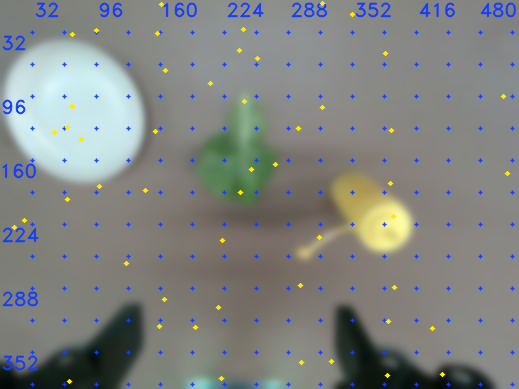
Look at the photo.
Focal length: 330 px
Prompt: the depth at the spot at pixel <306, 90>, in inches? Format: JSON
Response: {"value_in": 19.4}

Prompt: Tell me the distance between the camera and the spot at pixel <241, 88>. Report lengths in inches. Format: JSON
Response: {"value_in": 19.4}

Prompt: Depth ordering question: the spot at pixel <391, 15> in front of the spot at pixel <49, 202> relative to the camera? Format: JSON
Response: {"value": true}

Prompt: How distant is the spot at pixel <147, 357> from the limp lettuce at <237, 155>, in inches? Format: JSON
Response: {"value_in": 17.4}

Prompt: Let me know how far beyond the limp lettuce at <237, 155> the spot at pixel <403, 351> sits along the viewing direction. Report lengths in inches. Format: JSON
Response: {"value_in": 5.3}

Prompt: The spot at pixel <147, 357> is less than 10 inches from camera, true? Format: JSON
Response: {"value": false}

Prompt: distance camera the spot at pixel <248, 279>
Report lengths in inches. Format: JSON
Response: {"value_in": 23.2}

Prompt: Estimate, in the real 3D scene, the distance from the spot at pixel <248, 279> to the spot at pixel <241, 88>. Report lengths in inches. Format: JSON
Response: {"value_in": 12.8}

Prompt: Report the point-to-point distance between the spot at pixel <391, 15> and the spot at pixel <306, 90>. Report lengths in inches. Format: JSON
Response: {"value_in": 6.2}

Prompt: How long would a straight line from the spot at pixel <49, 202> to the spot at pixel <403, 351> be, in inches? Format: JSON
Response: {"value_in": 27.8}

